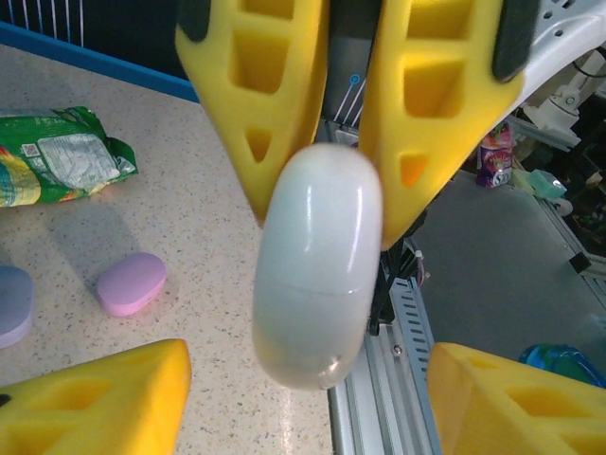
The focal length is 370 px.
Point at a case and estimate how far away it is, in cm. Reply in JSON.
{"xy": [317, 265], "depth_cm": 5.9}
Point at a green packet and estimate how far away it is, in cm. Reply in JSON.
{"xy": [62, 166], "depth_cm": 36.2}
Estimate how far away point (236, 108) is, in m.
0.067
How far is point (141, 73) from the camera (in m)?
0.582
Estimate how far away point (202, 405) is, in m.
0.286
